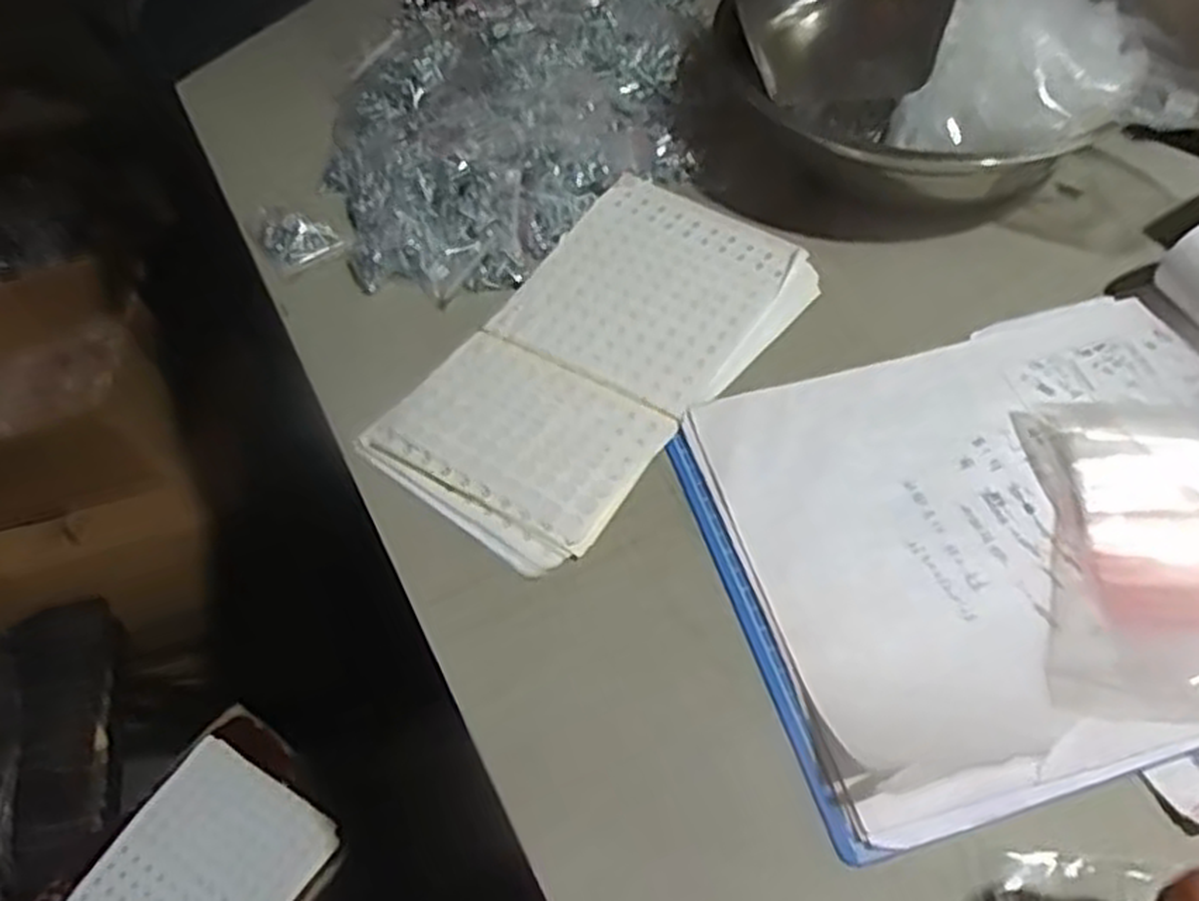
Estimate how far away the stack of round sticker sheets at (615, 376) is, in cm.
47.6
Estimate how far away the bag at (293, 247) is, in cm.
54.1
